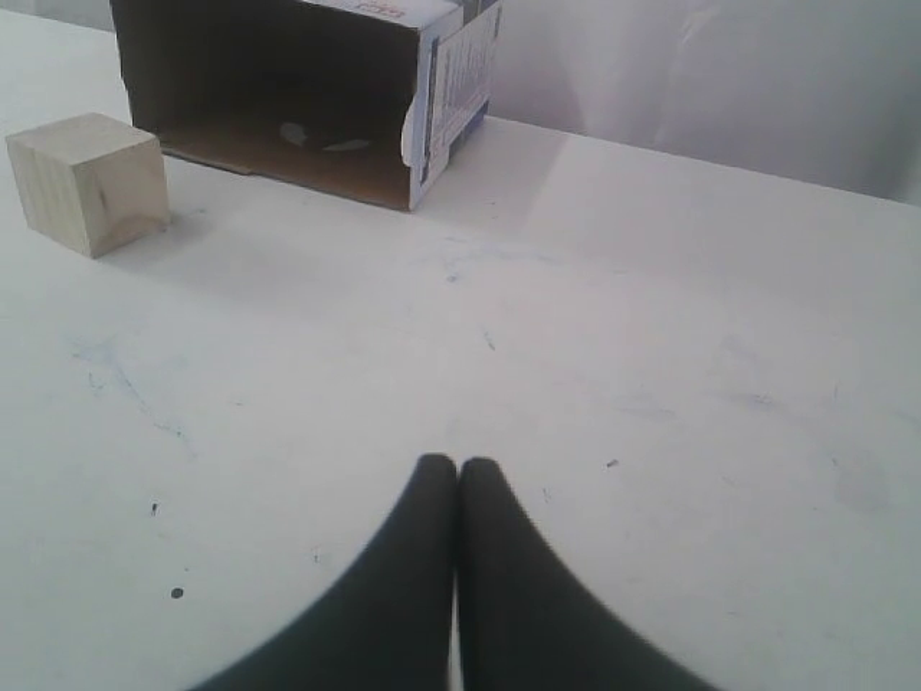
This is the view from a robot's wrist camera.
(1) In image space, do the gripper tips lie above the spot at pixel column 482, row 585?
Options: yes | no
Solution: yes
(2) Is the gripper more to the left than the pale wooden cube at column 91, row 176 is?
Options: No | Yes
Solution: No
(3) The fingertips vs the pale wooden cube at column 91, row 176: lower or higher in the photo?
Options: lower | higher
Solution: lower
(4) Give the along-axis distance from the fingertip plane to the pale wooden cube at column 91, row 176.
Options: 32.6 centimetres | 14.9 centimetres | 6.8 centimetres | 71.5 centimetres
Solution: 32.6 centimetres
